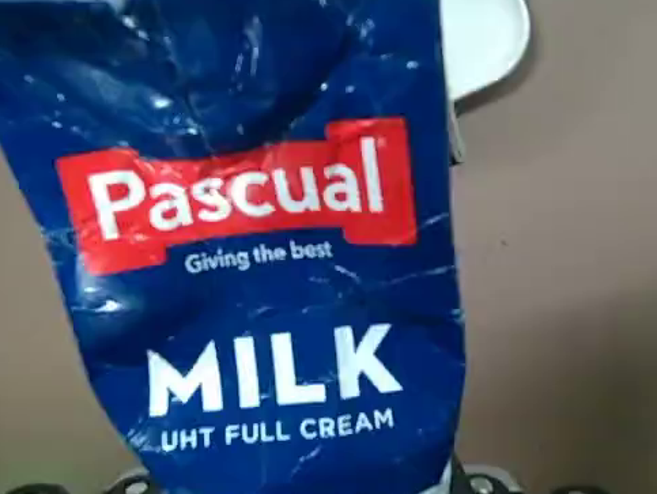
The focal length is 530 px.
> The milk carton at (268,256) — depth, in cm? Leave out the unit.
8.4
